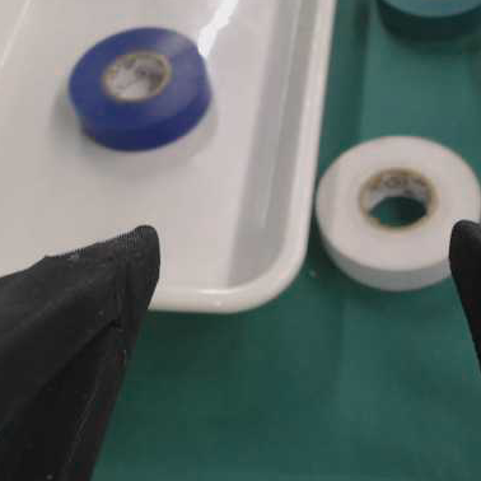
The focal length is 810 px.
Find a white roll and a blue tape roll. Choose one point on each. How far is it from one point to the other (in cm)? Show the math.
White roll: at (402, 258), depth ≈ 35.6 cm
Blue tape roll: at (139, 84), depth ≈ 44.7 cm
Difference in the image plane ≈ 16.1 cm
Depth difference = 44.7 - 35.6 = 9.1 cm
Distance = √(difference in the image plane² + depth difference²) = √(16.1² + 9.1²) = 18.5 cm
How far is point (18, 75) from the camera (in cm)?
47.5
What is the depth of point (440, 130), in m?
0.419
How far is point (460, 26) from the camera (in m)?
0.448
